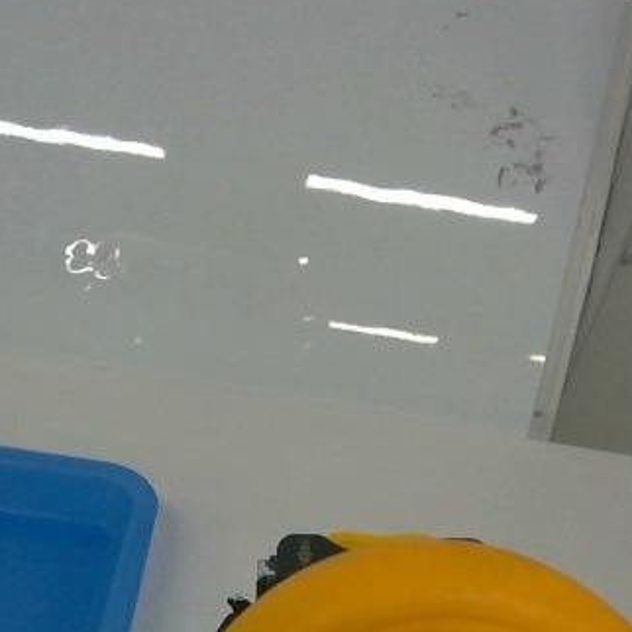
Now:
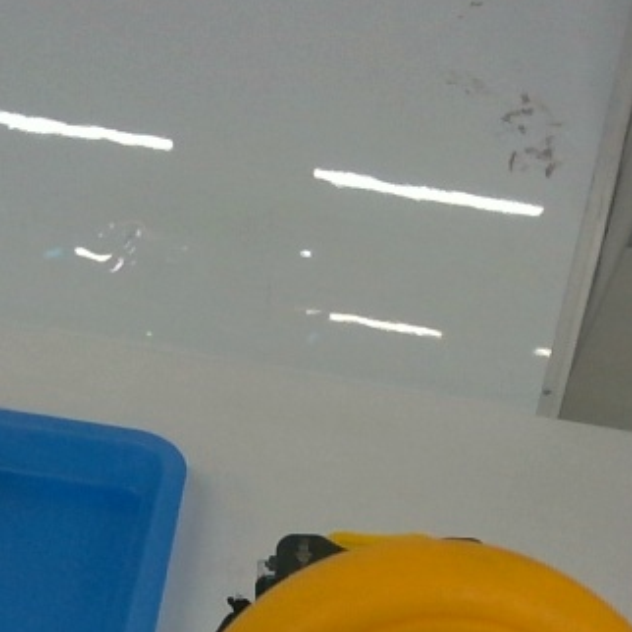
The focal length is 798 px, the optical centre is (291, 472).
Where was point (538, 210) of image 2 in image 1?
[532, 219]
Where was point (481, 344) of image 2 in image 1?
[471, 365]
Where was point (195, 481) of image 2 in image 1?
[166, 516]
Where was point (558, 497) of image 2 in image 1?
[550, 527]
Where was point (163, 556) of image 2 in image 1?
[129, 601]
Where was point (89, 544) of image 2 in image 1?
[53, 586]
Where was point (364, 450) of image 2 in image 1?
[347, 478]
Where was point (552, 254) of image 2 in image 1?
[543, 272]
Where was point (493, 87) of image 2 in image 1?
[481, 100]
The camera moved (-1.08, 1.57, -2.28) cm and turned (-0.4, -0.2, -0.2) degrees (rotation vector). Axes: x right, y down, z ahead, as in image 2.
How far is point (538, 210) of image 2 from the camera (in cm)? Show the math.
In image 1: (532, 219)
Lens distortion: small
With the camera's turn undone = (532, 219) rotated by (0.4, 0.2, 0.2) degrees = (536, 213)
Parallax in y = 213 - 210 = 3 px, too small to triangulate
Depth by eye: about 62.4 cm
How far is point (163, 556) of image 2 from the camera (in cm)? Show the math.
In image 1: (129, 601)
Lens distortion: small
With the camera's turn undone = (129, 601) rotated by (0.4, 0.2, 0.2) degrees = (132, 595)
Parallax in y = 595 - 556 = 39 px
Pixels from centre = 595 - 472 = 123 px
Depth = (focal length * move down - pixels from centre * move ahead) / parallax = (798 * 1.57 - 123 * (-2.28)) / 39 = (1252.86 - (-280.44)) / 39 = 1533.3 / 39 = 39.3 cm
